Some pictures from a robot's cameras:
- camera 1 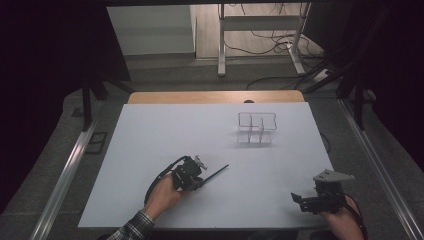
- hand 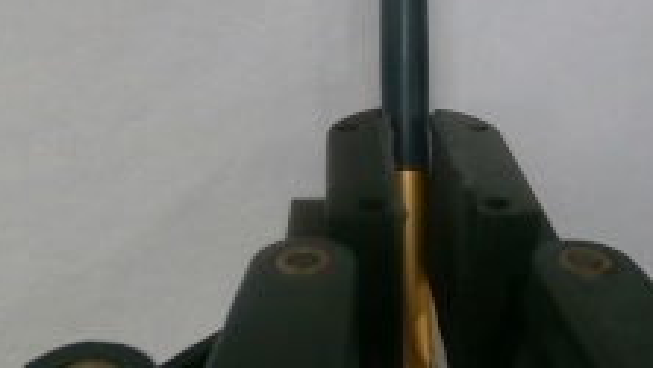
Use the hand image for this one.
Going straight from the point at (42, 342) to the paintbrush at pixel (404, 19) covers 0.09 meters.
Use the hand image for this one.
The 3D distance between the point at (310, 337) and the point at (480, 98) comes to 0.07 meters.
